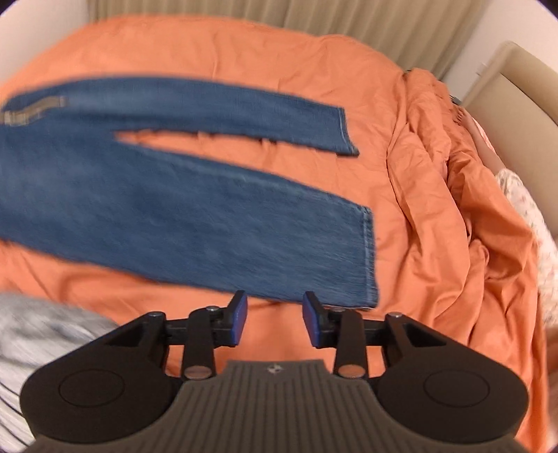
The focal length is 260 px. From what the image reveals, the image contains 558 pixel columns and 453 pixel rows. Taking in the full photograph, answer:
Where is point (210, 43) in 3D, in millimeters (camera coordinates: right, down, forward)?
(-189, -575, 593)

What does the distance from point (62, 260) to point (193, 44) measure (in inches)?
26.70

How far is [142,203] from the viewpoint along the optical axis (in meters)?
0.290

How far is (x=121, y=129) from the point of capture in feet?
1.159

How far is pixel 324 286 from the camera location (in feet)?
0.897

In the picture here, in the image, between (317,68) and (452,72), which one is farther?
(452,72)

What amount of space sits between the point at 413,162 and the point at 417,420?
1.580 ft

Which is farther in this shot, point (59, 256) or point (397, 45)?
point (397, 45)

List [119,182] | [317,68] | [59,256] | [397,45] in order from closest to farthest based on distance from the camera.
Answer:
[59,256] < [119,182] < [317,68] < [397,45]

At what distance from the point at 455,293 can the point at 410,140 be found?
341mm

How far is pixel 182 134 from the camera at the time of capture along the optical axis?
1.259 ft

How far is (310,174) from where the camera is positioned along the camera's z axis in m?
0.386

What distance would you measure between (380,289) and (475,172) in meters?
0.269

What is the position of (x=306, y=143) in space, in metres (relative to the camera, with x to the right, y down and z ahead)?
(0.054, -0.161, 0.420)

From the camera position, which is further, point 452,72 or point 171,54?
point 452,72

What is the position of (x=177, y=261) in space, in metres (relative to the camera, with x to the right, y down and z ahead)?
(-0.102, 0.025, 0.260)

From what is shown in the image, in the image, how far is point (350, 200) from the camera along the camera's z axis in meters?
0.380

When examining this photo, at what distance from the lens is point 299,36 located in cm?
75.7

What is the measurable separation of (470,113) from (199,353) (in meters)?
1.559

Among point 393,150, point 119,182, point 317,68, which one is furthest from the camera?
point 317,68

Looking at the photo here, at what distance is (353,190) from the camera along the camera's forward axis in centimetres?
39.5

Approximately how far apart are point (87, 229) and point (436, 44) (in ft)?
6.544

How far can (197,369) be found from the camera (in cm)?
5.9
